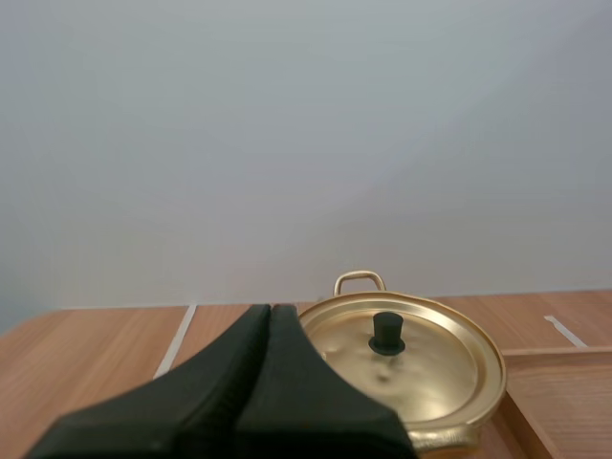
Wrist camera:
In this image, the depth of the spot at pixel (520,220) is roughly 19 in.
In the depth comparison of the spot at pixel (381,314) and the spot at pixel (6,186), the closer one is the spot at pixel (381,314).
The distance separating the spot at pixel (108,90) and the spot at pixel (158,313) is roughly 11 in.
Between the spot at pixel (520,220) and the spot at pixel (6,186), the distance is 25 in.
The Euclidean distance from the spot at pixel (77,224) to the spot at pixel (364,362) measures 15 in.
